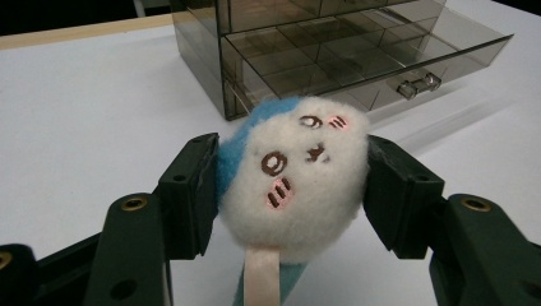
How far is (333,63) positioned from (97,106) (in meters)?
0.204

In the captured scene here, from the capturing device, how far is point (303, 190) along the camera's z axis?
0.241 feet

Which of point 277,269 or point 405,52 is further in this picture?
point 405,52

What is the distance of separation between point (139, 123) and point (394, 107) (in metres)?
0.222

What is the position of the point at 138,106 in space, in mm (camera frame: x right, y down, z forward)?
(-114, -40, 237)

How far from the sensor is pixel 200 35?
21.3cm

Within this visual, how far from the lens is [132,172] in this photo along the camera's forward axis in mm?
186

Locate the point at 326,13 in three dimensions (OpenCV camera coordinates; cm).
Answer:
(4.2, -10.6, 20.8)

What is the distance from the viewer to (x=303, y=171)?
0.245 feet

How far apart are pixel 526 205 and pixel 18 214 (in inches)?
12.49

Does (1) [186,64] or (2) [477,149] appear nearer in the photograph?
(2) [477,149]

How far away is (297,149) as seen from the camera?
0.078 metres

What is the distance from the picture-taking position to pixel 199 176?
0.076m

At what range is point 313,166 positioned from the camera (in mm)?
75

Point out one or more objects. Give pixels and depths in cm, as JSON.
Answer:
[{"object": "small white-and-blue plush toy", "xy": [296, 172], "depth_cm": 7.5}]

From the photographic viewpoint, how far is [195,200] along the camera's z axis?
0.236 ft

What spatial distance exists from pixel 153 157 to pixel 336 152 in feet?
0.512

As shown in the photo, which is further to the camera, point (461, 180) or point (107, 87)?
point (107, 87)
